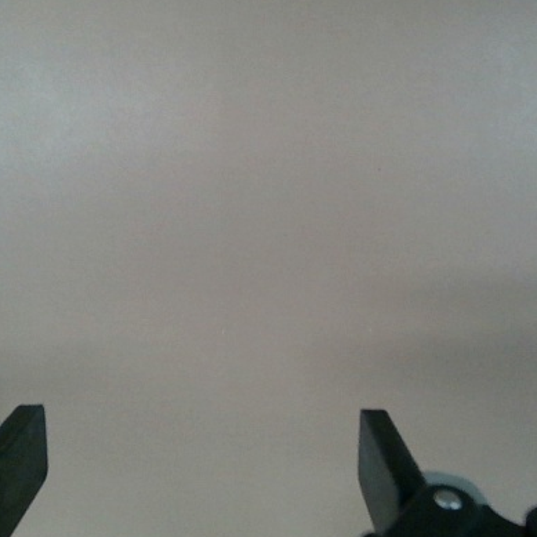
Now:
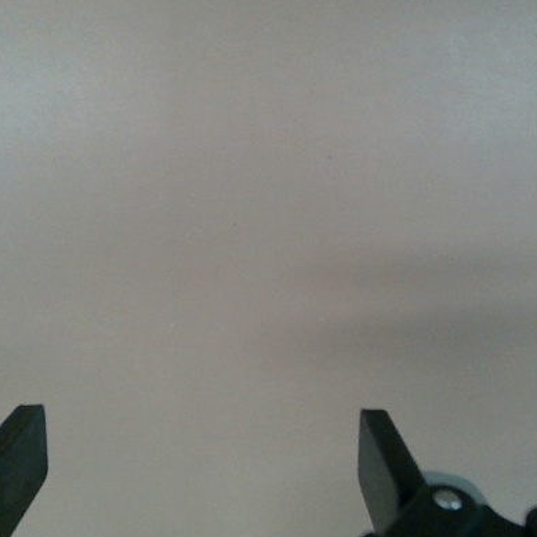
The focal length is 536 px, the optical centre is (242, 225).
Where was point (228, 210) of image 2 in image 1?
[279, 221]
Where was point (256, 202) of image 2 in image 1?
[306, 213]
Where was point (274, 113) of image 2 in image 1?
[324, 127]
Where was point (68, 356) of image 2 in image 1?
[125, 359]
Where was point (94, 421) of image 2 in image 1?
[148, 423]
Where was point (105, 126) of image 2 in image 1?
[163, 140]
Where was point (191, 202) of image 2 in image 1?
[243, 213]
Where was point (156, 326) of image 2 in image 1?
[208, 332]
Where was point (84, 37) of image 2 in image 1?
[144, 58]
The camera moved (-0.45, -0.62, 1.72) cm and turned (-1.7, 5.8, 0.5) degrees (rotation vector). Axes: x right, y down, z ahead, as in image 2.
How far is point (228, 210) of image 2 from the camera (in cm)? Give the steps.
Match in image 1: (279, 221)
Lens distortion: small
With the camera's turn undone = (279, 221) rotated by (1.7, -5.8, -0.5) degrees = (225, 205)
Parallax in y = 205 − 210 = -5 px, too small to triangulate
Estimated depth ≈ 55.1 cm
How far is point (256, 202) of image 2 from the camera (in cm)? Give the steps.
Match in image 1: (306, 213)
Lens distortion: small
With the camera's turn undone = (306, 213) rotated by (1.7, -5.8, -0.5) degrees = (251, 197)
Parallax in x = 251 − 256 = -5 px, too small to triangulate
Estimated depth ≈ 55.1 cm
